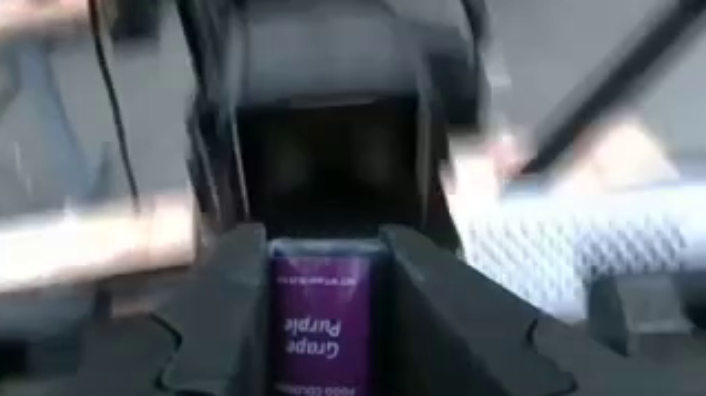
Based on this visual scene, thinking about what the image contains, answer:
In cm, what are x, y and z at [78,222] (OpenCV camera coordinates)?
(-26.1, 2.3, 65.6)

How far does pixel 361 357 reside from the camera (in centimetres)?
9.5

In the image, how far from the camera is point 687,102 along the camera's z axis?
245.1 centimetres

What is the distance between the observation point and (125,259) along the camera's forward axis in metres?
0.60

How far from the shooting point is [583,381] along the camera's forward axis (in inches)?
2.58

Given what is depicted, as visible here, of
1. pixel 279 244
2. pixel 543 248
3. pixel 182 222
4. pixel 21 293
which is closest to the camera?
pixel 279 244

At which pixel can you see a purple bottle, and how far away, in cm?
(322,344), 9.4 cm

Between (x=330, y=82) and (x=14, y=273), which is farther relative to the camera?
(x=14, y=273)

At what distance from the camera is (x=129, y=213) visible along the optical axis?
2.166ft

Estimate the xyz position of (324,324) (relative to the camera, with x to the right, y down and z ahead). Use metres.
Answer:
(-0.004, 0.016, 0.094)

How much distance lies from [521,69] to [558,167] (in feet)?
7.99

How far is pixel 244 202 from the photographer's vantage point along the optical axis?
0.18m

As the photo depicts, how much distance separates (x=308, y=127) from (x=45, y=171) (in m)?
2.60

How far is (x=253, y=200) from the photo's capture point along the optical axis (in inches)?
6.93

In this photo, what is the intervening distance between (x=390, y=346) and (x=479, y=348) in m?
0.03

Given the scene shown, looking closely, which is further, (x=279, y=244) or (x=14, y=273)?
(x=14, y=273)

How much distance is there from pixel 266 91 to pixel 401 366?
0.275 feet

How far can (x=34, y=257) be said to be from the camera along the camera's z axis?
2.015 ft
